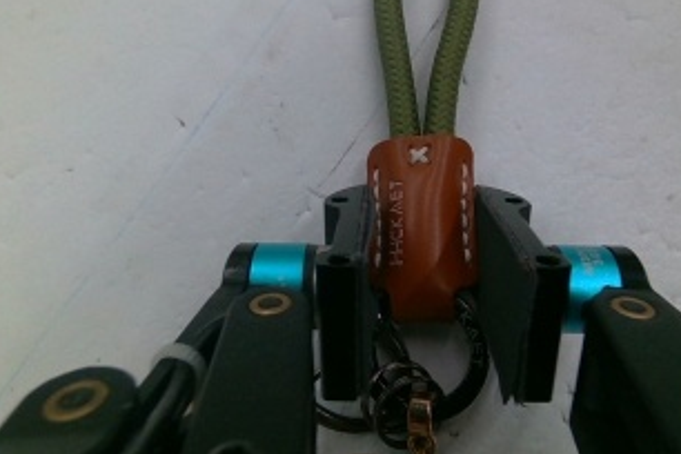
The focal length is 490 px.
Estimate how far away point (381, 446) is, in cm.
10.1
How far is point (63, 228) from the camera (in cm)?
11.4
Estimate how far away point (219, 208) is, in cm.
11.5
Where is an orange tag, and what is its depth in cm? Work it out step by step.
Location: (423, 254)
Opposite edges: (420, 136), (425, 318)
Span in the image = √((425 - 420)² + (318 - 136)²) = 182 px
Actual span ≈ 3.4 cm
Depth = focal length × actual span / span in the image = 490 × 3.4 / 182 = 9.2 cm
